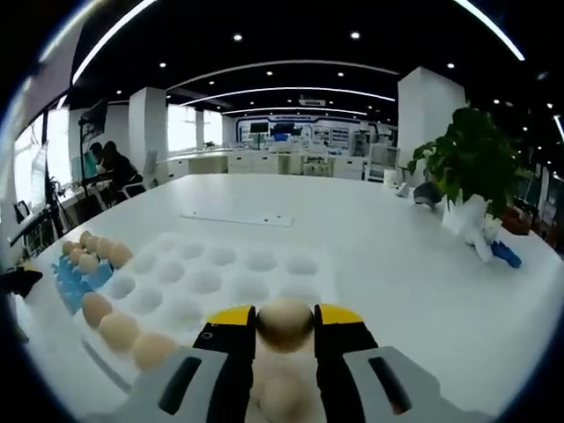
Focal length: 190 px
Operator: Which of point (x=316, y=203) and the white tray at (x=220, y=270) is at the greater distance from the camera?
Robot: Point (x=316, y=203) sits farther back.
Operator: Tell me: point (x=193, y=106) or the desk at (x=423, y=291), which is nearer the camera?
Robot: Closer: the desk at (x=423, y=291)
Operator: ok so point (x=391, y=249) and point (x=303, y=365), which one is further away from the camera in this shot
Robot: Point (x=391, y=249).
